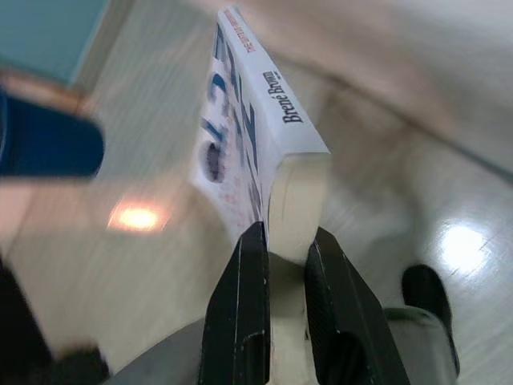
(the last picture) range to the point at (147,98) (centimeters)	95
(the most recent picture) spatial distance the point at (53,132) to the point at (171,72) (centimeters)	39
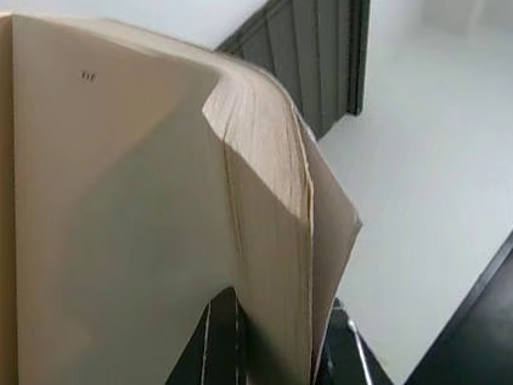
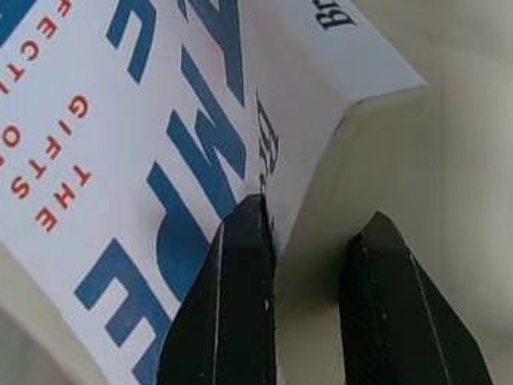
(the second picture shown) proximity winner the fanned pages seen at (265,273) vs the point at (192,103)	fanned pages seen at (265,273)
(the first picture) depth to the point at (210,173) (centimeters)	24
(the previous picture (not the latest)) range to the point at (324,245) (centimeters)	8
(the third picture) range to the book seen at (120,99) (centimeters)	15
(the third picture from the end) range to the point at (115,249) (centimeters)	101
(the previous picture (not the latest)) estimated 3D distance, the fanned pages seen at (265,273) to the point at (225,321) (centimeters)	1
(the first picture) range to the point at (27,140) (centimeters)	89
